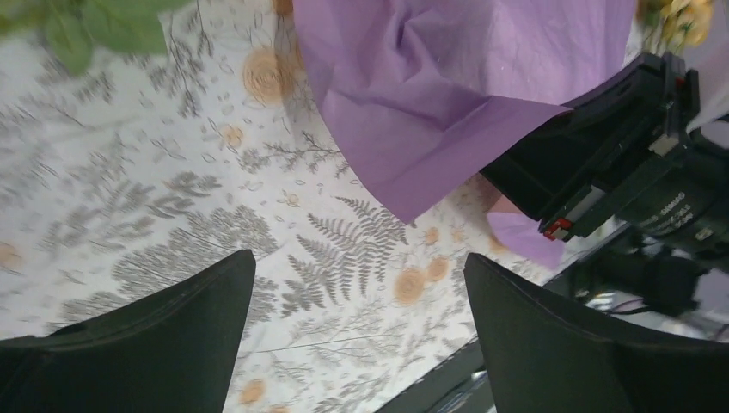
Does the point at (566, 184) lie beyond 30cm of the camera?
No.

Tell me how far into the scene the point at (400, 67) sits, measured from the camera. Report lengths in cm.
About 23.6cm from the camera.

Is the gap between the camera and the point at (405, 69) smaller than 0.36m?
Yes.

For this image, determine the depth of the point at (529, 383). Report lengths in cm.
The depth is 9.1cm.

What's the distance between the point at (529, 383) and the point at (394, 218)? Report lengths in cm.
Roughly 26.8cm in a straight line.

